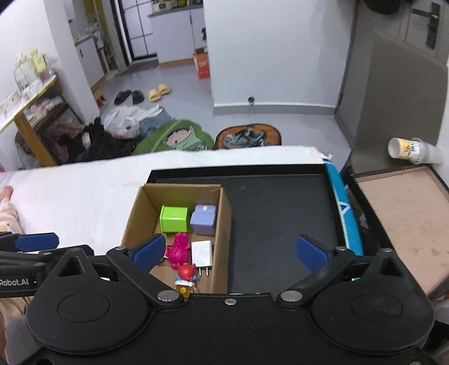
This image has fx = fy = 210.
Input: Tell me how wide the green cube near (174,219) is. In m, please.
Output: around 0.058 meters
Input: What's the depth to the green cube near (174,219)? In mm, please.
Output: around 374 millimeters
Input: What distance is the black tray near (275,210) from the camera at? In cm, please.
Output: around 43.3 centimeters
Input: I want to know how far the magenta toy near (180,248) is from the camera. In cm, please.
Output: around 35.7 centimeters
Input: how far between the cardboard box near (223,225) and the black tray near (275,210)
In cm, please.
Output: around 14.5 centimeters
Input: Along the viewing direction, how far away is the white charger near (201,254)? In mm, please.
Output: around 353 millimeters
